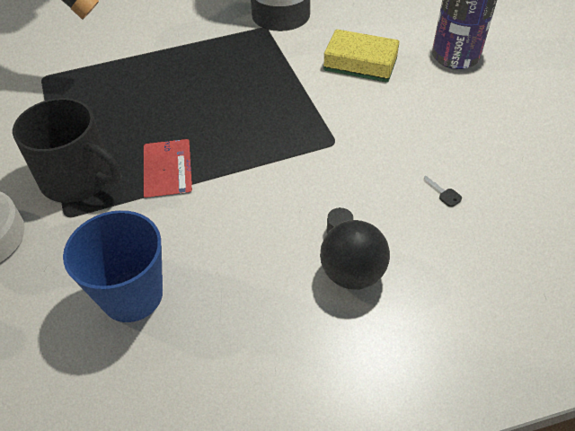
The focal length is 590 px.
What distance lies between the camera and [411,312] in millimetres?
564

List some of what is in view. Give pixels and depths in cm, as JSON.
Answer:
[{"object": "mug", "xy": [69, 162], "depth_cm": 61.3}, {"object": "sponge", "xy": [361, 55], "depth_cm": 77.3}]

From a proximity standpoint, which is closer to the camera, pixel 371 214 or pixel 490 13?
pixel 371 214

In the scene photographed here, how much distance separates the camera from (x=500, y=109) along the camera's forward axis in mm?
745

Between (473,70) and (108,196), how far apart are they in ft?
1.646

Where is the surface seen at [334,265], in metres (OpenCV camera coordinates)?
(0.043, 0.046, 0.543)

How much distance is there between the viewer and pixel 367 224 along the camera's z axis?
554 mm

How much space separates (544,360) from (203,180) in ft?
1.298

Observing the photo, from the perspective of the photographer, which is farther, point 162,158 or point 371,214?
point 162,158

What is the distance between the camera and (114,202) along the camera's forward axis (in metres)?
0.655

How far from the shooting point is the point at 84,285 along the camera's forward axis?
0.495 m

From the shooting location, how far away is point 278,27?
2.809 ft

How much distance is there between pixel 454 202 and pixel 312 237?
0.531 feet

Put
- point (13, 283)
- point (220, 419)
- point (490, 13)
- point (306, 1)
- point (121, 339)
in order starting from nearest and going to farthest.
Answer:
point (220, 419) < point (121, 339) < point (13, 283) < point (490, 13) < point (306, 1)

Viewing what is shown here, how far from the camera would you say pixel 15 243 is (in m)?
0.611

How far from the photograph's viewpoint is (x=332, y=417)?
50.1 centimetres

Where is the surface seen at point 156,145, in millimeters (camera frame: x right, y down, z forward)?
(-157, -85, 710)

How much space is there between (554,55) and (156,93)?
1.787ft
